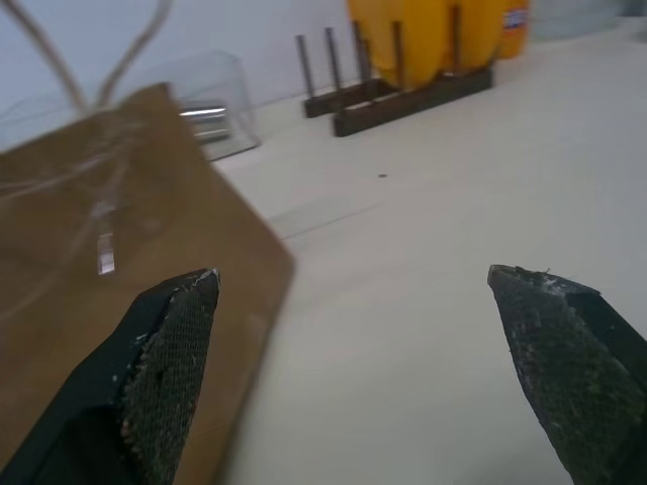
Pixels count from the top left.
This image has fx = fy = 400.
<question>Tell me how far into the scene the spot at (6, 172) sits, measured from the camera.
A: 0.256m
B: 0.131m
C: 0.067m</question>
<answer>B: 0.131m</answer>
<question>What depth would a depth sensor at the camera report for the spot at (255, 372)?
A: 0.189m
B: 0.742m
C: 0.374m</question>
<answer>A: 0.189m</answer>
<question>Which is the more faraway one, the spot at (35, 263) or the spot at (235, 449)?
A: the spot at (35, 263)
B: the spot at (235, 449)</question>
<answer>B: the spot at (235, 449)</answer>
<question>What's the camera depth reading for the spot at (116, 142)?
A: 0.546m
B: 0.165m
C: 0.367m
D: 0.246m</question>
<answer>B: 0.165m</answer>
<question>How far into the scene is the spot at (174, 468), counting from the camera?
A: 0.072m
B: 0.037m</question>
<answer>A: 0.072m</answer>
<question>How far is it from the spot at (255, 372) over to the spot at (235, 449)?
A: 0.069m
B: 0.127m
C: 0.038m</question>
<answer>C: 0.038m</answer>
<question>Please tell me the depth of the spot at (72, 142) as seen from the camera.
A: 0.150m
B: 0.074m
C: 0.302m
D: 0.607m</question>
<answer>A: 0.150m</answer>
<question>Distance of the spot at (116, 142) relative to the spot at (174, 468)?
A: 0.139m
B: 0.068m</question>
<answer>A: 0.139m</answer>
